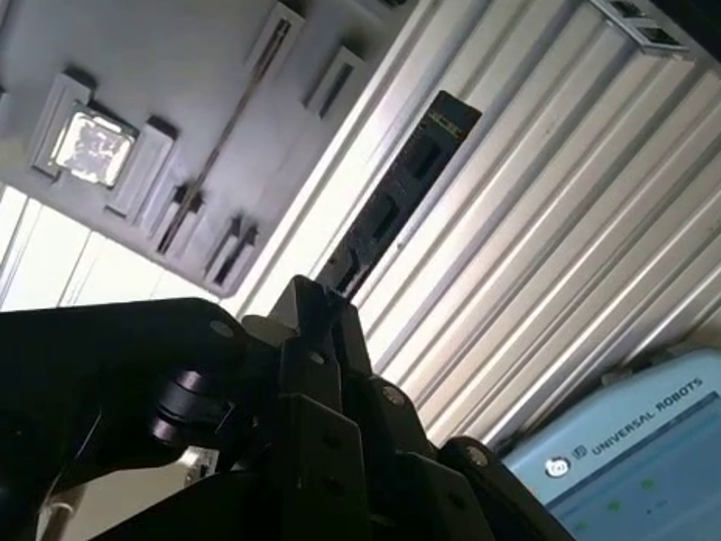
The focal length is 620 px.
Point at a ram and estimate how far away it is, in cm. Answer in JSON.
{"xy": [397, 192], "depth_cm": 14.1}
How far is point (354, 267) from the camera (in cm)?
15.1
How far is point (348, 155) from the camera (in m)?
0.34
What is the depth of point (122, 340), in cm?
9.5
